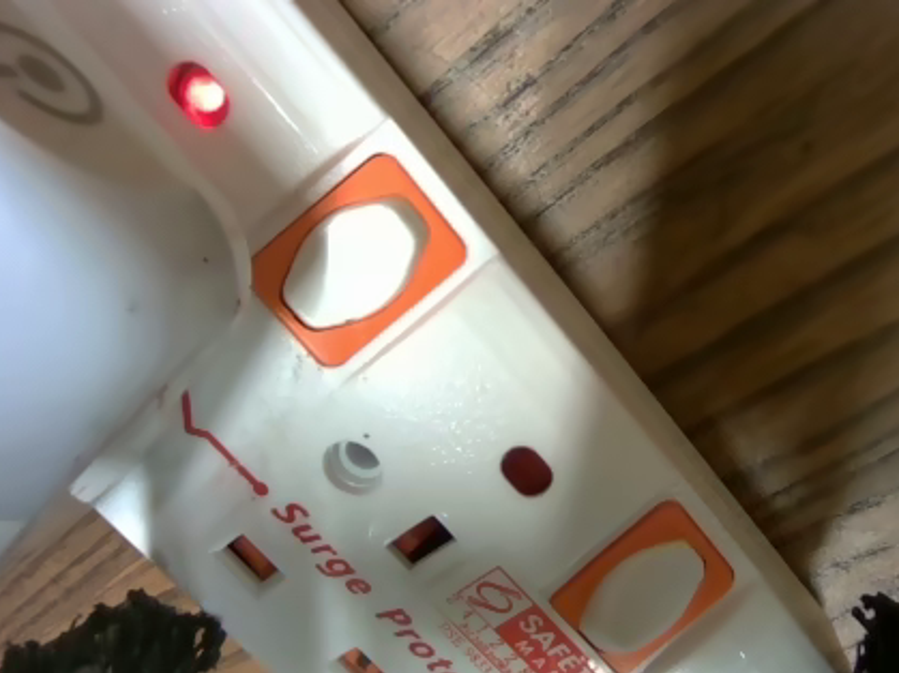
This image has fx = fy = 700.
**With 12 o'clock as straight ahead, which is closer to the direction of the red light for a viewer in front of the camera looking back at it: 9 o'clock or 3 o'clock?**
3 o'clock

**If a sideways scanning beam hits the socket after the red light, is it travelling toward the left or right?**
right

**If this photo were rotated 180 degrees, which would then sit nearer the bottom edge, the orange switch or the socket?**
the orange switch

